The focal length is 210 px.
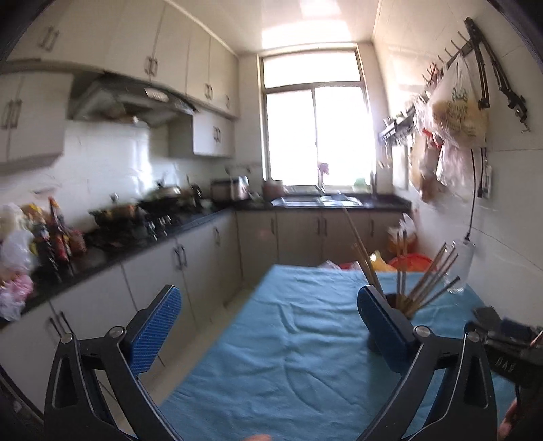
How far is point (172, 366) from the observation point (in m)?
0.945

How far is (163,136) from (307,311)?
5.805 ft

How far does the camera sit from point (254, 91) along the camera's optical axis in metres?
1.971

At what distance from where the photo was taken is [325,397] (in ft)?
0.775

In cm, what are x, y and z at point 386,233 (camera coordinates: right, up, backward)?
(89.5, -5.9, -142.5)

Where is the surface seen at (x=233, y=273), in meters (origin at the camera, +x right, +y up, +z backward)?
(-0.315, -0.411, -1.777)

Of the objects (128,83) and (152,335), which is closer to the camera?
(152,335)

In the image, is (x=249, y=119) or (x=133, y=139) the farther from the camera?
(x=249, y=119)

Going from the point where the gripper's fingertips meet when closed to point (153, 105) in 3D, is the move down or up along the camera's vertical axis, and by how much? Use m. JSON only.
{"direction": "up", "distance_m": 0.760}

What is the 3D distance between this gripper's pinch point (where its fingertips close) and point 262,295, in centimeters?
45.2

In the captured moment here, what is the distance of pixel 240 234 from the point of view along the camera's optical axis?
5.960 ft

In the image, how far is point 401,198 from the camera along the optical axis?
1517 millimetres

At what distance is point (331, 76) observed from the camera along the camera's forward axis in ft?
5.842

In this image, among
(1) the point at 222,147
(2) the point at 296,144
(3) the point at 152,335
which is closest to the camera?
(3) the point at 152,335

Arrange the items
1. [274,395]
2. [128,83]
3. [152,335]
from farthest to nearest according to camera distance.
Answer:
1. [128,83]
2. [274,395]
3. [152,335]

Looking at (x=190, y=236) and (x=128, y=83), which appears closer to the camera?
(x=128, y=83)

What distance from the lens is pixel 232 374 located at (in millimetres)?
293

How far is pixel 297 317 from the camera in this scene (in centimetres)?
45.4

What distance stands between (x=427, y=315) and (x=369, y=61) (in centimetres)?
237.5

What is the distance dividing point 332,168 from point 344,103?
74.1 centimetres

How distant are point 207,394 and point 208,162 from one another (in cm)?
228.9

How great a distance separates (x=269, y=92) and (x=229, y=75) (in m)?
0.510

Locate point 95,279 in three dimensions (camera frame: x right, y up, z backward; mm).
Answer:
(-681, -207, -580)

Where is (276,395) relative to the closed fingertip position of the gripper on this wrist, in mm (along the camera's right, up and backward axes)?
(10, -232, -120)

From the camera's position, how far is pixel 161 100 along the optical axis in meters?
0.932

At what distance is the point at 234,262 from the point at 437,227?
61.42 inches

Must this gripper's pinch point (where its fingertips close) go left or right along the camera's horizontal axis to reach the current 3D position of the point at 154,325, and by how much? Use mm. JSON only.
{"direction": "left", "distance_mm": 52}
